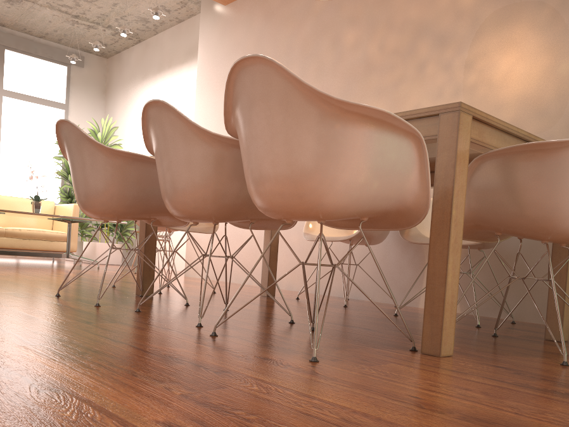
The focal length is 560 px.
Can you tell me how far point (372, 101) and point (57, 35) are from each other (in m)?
6.40

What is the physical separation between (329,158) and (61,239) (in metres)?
6.45

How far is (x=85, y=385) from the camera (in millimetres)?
1097

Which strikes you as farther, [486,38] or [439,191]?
[486,38]

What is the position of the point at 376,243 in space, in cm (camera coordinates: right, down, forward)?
(63, 21, 380)

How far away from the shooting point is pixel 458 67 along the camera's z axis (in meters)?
3.83

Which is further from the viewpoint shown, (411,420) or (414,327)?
(414,327)

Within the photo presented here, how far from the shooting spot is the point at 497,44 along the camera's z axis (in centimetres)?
364

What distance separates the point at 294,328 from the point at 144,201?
103 centimetres

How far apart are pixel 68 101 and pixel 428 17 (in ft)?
22.7

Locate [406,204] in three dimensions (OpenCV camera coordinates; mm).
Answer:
(397, -27, 1831)

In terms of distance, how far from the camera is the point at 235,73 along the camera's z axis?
1.77 meters

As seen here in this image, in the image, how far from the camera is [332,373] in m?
1.38

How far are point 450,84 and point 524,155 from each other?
2.08m

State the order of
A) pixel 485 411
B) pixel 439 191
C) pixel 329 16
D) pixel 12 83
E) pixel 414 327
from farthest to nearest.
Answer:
pixel 12 83
pixel 329 16
pixel 414 327
pixel 439 191
pixel 485 411

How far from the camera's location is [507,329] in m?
2.74

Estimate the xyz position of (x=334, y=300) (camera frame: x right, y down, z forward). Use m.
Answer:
(0.36, 0.62, 3.96)

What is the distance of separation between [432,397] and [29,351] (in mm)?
1002

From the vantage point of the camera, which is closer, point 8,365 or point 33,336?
point 8,365

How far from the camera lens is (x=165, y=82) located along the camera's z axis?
8.26m

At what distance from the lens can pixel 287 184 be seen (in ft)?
5.54

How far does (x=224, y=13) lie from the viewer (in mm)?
5980

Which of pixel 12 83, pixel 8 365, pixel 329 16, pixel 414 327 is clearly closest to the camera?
pixel 8 365
